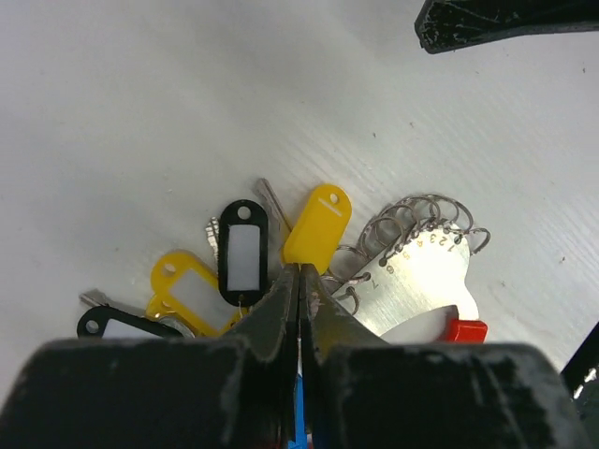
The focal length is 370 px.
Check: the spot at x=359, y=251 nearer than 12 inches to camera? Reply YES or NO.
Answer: YES
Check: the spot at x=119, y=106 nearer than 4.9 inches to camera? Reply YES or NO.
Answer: NO
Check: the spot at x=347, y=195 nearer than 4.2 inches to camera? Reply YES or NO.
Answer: NO
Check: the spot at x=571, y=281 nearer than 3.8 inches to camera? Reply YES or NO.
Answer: NO
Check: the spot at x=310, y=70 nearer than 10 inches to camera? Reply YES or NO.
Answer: YES
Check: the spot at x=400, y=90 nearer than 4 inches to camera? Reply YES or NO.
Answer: NO
